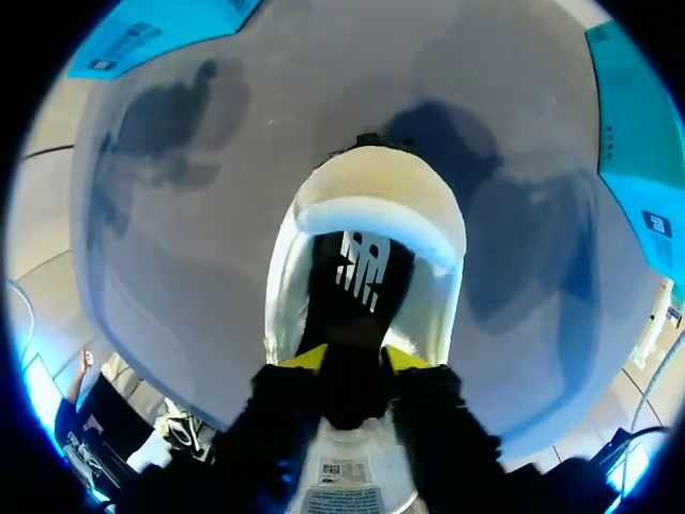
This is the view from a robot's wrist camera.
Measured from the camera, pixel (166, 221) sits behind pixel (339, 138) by 2.6 cm.
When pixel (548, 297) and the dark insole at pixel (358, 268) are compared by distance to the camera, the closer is the dark insole at pixel (358, 268).
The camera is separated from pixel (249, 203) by 16.4 cm.
